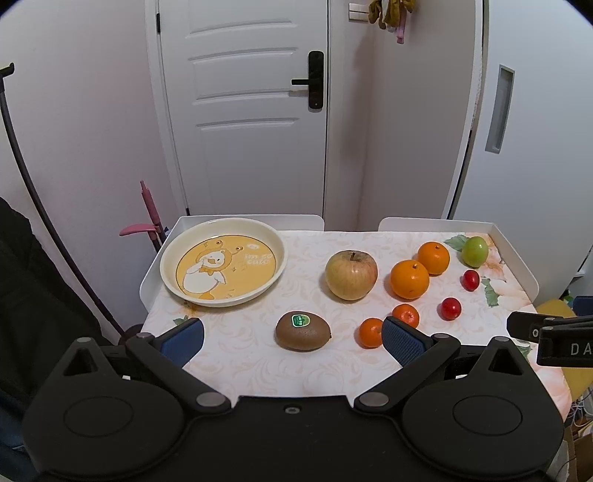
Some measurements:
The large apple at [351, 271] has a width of 7.1 centimeters.
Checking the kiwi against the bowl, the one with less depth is the kiwi.
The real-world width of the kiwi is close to 6.5 centimeters.
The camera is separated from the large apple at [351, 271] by 35.0 centimeters.
